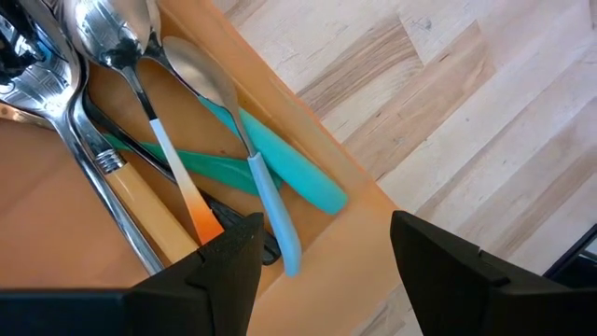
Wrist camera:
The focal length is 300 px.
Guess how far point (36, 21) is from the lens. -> It's roughly 11.0 cm from the lens.
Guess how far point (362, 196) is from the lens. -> It's roughly 21.2 cm from the lens.
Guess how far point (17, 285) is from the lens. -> It's roughly 15.9 cm from the lens.
